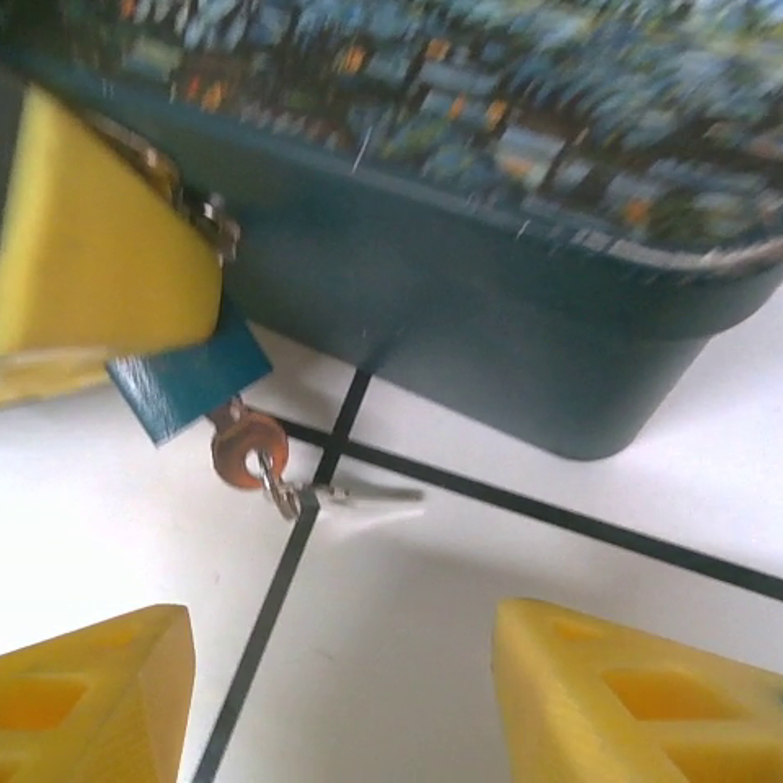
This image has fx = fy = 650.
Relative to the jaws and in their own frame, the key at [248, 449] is 1.6 centimetres to the left, 1.3 centimetres up and 3.1 centimetres forward.
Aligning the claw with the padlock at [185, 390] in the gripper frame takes 2.5 centimetres to the left and 2.7 centimetres up.
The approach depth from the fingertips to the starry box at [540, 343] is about 1.5 centimetres.
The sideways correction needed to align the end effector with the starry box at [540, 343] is 2.7 centimetres to the right.
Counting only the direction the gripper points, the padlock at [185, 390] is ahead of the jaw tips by 2.5 centimetres.
